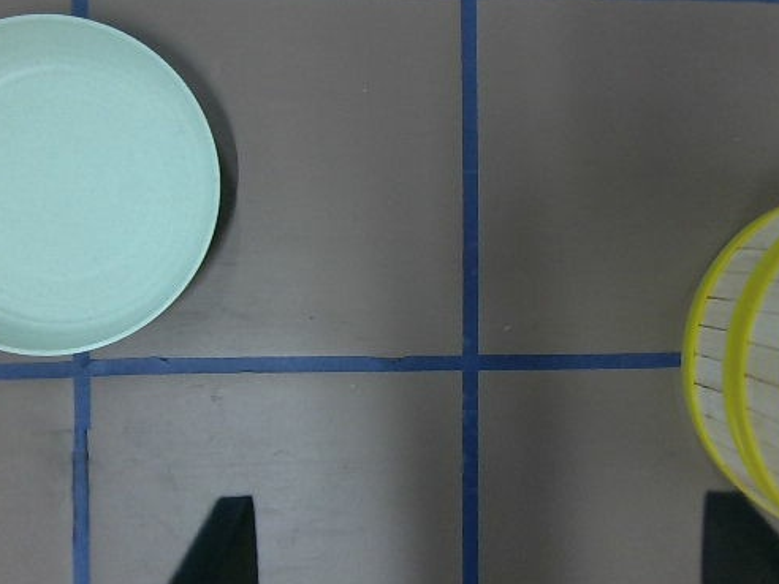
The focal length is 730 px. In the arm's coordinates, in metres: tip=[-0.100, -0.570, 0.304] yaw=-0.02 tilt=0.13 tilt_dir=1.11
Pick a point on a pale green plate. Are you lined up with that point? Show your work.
Pale green plate: pixel (62, 170)
Where the gripper would land: (410, 344)
Gap right in the image ≈ -0.213 m
Gap up in the image ≈ 0.111 m
Image right, in the arm's axes = (cos(yaw), sin(yaw)) = (cos(-0.02), sin(-0.02)) = (1.000, -0.020)
Image up, in the arm's axes = (-sin(yaw), cos(yaw)) = (0.020, 1.000)
Move = gap right * image right + gap up * image up = -0.213 * (1.000, -0.020) + 0.111 * (0.020, 1.000) = (-0.211, 0.115) m
New position = tip + move = (-0.100, -0.570) + (-0.211, 0.115) = (-0.311, -0.455) m
Distance to move = sqrt((-0.211)^2 + 0.115^2) = 0.240 m
Lined up (within 0.02 m)? 0.240 >= 0.02, so no
